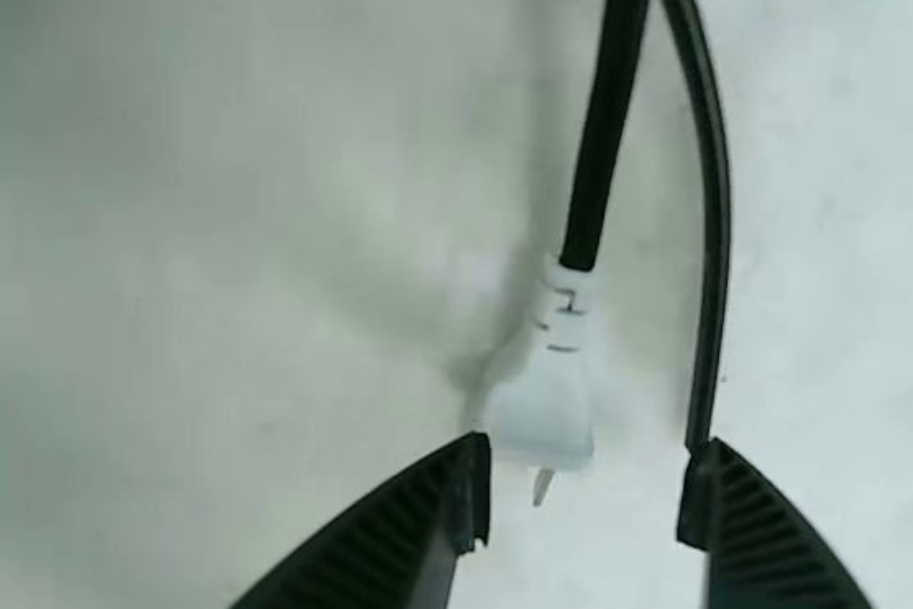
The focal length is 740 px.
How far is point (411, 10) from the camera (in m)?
0.101
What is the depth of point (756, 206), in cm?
11.5
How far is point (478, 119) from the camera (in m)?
0.109
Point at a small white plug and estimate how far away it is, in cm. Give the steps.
Position in the image: (534, 402)
Edges: (483, 379), (585, 379)
Apparent size = 585 - 483 = 102 px
Actual size: about 1.9 cm
Distance = focal length * actual size / apparent size = 740 * 1.9 / 102 = 13.8 cm
